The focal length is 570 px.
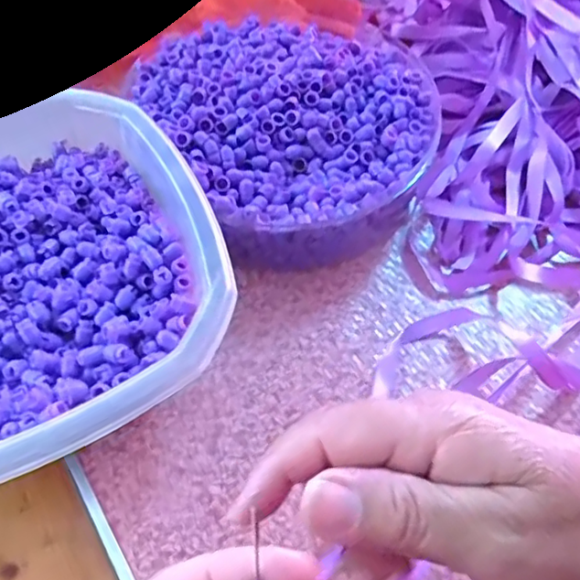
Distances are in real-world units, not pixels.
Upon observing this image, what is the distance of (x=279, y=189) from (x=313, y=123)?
0.171ft

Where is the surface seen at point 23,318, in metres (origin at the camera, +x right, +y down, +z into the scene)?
(-0.127, 0.014, 0.274)

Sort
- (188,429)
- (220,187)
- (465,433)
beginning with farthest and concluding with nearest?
(220,187) > (188,429) > (465,433)

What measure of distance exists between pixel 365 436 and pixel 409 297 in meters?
0.181

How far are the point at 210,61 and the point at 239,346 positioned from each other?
18.8 cm

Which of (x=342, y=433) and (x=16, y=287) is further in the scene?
(x=16, y=287)

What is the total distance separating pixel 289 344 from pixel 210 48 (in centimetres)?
20.8

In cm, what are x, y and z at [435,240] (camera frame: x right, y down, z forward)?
(9.2, -3.2, 36.6)

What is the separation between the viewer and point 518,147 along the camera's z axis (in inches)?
15.04

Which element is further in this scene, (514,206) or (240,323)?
(514,206)

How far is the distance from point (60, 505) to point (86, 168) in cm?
17.8

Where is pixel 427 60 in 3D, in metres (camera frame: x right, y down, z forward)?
(0.104, -0.173, 0.433)

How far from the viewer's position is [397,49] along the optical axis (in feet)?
1.291

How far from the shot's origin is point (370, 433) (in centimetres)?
17.5

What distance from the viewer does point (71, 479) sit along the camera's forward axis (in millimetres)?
281

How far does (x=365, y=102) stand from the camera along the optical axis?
36.9 cm

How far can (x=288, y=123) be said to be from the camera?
1.147ft

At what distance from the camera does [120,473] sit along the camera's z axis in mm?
283

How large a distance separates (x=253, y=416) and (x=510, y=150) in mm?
244

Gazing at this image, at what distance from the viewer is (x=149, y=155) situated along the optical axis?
0.313 m

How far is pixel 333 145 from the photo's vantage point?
0.353 metres

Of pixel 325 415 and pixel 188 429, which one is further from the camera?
pixel 188 429

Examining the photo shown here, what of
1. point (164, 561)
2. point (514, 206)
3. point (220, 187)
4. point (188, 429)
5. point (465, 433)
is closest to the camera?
point (465, 433)
